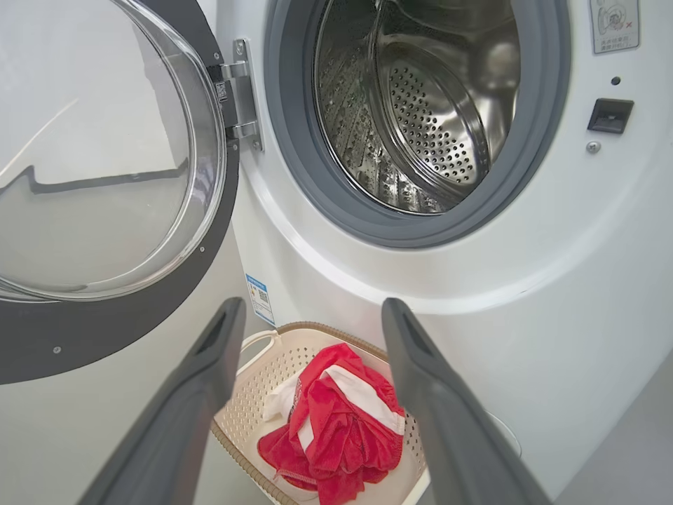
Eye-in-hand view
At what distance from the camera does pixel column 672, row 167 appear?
0.234 meters from the camera.
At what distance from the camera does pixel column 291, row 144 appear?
0.480 meters from the camera.
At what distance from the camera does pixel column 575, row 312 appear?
0.310 meters from the camera.
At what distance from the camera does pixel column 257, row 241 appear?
0.610 meters from the camera.
